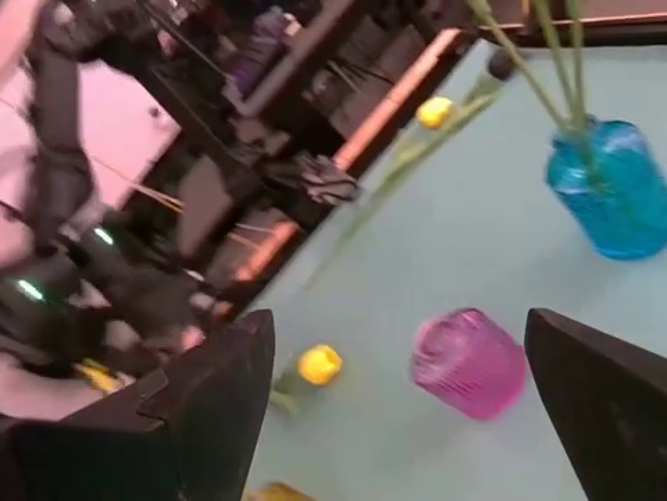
### Which border of the frame, right or left, lies nearest the pink vase seen at (467, 363)?
right

### If someone wants to set a spoon beside the pink vase seen at (467, 363) on the same side as the gripper, which side, right or left, in the camera's view should they use?
left

### Suppose the image is cut in two down the middle and only the left piece is saved. Is the blue vase seen at (616, 195) in the saved piece?
no

### After a quarter turn clockwise of the image, which of the pink vase seen at (467, 363) or the blue vase seen at (616, 195) lies closer to the left edge?
the pink vase

